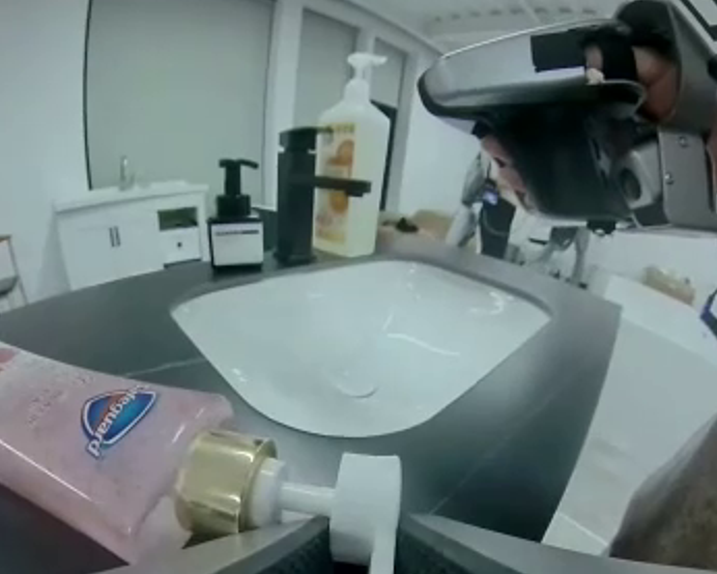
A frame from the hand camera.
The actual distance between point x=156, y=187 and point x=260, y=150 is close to 1.2m.
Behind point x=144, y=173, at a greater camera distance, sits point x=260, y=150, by 0.7m.
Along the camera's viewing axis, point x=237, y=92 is 2.7m out.
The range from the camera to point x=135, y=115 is 2.1m.
